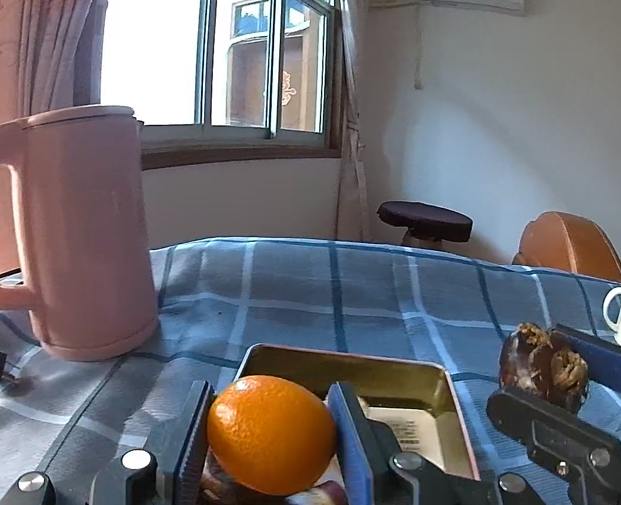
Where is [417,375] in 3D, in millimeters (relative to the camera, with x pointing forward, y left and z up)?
(252, -82, -90)

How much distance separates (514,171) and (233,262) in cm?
241.9

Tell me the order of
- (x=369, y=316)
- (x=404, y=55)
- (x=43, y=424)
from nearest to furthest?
(x=43, y=424) → (x=369, y=316) → (x=404, y=55)

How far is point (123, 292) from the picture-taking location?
29.6 cm

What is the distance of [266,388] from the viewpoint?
97 millimetres

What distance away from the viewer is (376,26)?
2361 mm

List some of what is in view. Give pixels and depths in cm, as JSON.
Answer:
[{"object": "orange", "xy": [270, 434], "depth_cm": 8.6}, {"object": "tin tray", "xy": [449, 399], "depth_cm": 22.0}, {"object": "blue checked cloth", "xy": [381, 292], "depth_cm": 42.1}, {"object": "pink kettle", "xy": [70, 233], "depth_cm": 25.0}]

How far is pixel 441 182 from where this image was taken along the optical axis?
2490mm

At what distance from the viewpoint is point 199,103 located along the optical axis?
137.1 centimetres

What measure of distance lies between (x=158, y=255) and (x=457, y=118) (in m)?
2.450

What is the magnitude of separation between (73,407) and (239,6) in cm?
182.7

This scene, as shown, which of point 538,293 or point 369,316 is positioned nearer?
point 369,316

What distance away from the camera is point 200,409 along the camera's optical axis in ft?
0.307

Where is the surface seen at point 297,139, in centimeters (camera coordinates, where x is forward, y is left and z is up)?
(209.3, 6.3, 67.5)

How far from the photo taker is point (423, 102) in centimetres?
239.3

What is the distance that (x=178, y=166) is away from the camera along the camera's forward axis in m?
1.248

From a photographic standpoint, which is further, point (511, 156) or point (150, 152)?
point (511, 156)

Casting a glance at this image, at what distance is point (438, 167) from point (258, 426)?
2.652 metres
